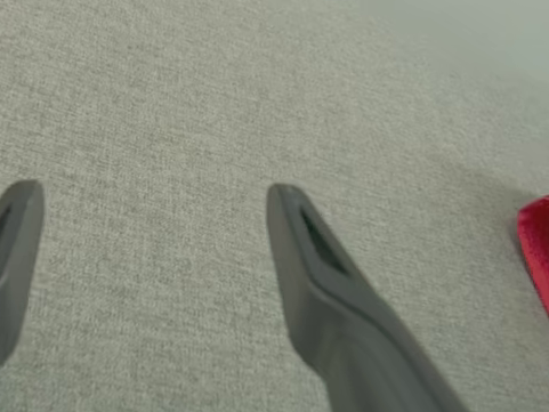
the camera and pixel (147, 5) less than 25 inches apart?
Yes.
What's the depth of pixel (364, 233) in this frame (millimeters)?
239 millimeters.
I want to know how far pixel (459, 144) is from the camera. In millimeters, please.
334 millimeters.
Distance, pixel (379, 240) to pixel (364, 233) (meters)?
0.007 meters.
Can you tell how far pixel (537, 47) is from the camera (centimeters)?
88.0 centimeters.
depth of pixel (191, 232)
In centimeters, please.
19.2 centimeters.
